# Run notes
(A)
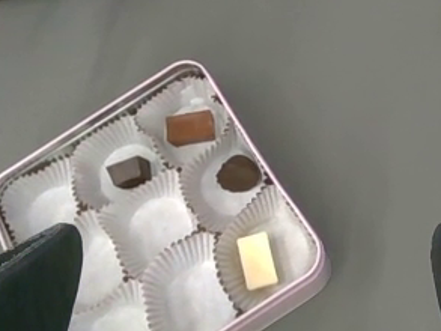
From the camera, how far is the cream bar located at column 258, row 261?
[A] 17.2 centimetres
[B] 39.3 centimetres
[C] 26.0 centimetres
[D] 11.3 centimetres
B
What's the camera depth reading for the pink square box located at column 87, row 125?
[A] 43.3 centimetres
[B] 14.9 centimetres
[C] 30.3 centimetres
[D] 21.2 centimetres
A
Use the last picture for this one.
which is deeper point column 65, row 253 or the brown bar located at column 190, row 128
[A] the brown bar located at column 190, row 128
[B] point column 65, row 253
A
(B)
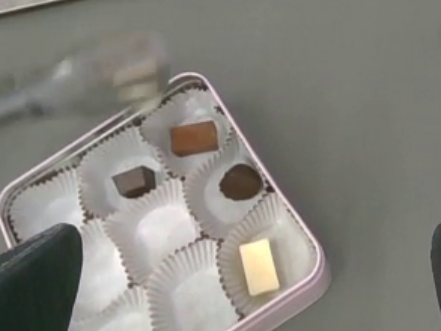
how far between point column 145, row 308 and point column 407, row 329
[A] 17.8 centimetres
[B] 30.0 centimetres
A
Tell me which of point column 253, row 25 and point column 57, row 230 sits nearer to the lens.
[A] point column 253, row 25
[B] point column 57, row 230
B
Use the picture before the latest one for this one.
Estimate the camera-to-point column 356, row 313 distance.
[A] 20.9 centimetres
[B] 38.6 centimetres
B
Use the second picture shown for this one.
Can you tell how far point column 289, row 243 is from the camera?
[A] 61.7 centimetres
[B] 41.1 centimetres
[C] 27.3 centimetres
B
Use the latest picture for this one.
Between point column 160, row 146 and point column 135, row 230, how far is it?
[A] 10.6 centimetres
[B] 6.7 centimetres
B
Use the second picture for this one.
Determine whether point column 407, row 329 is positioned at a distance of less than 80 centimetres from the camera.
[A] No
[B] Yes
B
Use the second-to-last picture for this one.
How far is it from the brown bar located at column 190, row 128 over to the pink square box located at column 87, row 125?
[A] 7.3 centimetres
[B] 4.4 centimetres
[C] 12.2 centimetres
A
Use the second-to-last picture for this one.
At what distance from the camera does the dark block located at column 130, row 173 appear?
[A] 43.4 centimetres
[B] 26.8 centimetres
A
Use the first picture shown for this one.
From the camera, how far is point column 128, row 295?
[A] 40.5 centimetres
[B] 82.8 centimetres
A
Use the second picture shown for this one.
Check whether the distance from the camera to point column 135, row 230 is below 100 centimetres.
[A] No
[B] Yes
B
